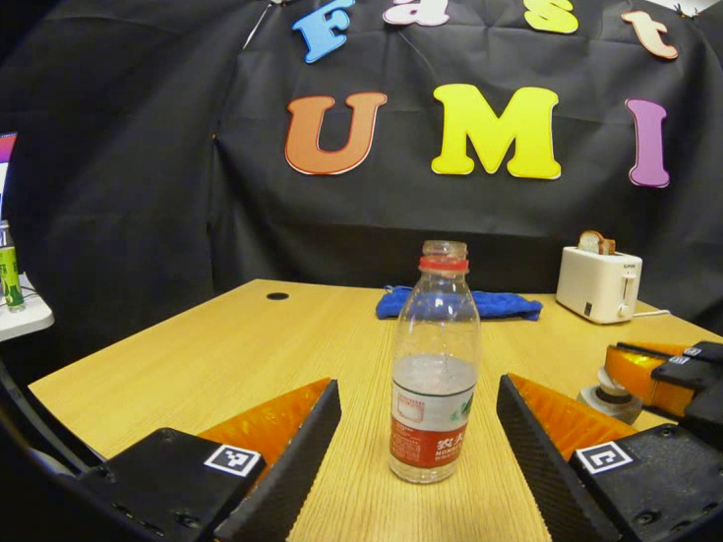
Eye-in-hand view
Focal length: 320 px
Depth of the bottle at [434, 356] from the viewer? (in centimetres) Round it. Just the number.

16

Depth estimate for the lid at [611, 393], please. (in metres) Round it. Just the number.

0.17

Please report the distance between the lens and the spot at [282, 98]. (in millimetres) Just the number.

772

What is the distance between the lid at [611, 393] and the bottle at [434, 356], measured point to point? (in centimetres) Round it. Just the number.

17

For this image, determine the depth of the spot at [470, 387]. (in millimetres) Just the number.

161

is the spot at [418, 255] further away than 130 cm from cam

no

